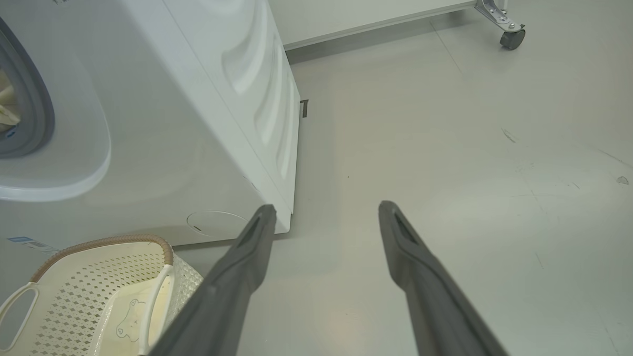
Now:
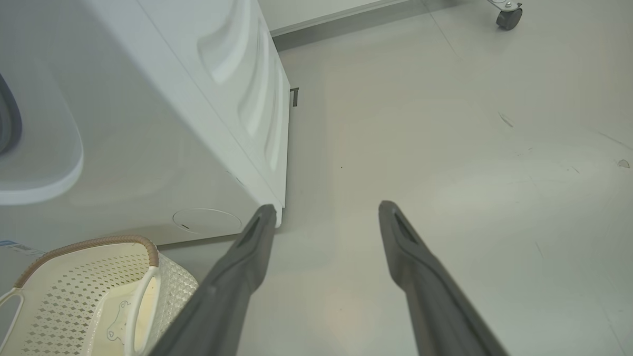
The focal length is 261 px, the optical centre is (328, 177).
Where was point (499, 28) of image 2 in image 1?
[502, 47]
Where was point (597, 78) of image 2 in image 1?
[598, 97]
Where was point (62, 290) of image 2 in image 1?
[75, 287]
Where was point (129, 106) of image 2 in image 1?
[160, 113]
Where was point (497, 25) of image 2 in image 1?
[500, 45]
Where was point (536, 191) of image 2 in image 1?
[537, 204]
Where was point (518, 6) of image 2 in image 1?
[521, 27]
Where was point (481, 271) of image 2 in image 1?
[483, 281]
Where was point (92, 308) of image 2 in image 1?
[102, 306]
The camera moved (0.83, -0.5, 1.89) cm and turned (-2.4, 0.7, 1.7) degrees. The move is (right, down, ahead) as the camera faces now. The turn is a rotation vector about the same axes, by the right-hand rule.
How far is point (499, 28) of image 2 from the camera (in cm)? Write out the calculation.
Match in image 1: (502, 47)
Lens distortion: small
Without the rotation = (502, 47) rotated by (2.4, -0.7, -1.7) degrees = (497, 29)
Disparity in x = 497 - 499 = -2 px, too small to triangulate
Depth by eye ≈ 68.4 cm
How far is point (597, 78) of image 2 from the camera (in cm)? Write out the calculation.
Match in image 1: (598, 97)
Lens distortion: too large to triangulate
Depth by eye ≈ 52.5 cm
